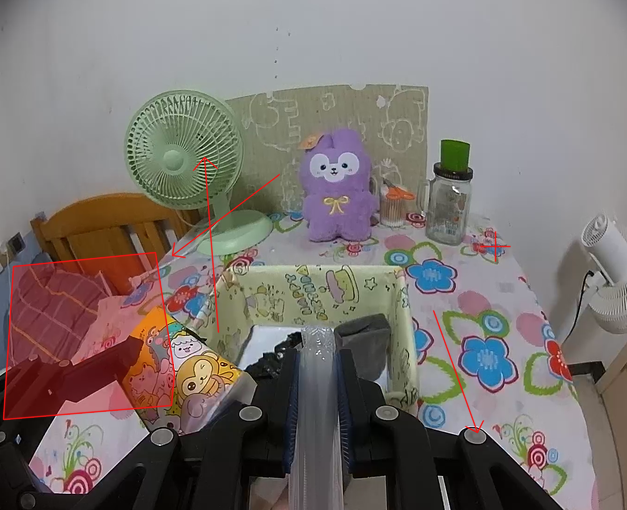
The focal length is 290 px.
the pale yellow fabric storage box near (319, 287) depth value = 0.308 m.
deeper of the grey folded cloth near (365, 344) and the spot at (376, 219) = The spot at (376, 219).
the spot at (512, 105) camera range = 0.433 m.
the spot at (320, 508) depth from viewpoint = 0.072 m.
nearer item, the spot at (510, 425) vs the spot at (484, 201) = The spot at (510, 425).
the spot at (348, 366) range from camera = 0.101 m.
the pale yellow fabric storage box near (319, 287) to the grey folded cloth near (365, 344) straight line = 0.084 m.
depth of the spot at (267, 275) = 0.310 m.
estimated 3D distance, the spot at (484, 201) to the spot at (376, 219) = 0.262 m.
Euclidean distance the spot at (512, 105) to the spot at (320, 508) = 0.686 m.
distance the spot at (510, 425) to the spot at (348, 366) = 0.249 m.
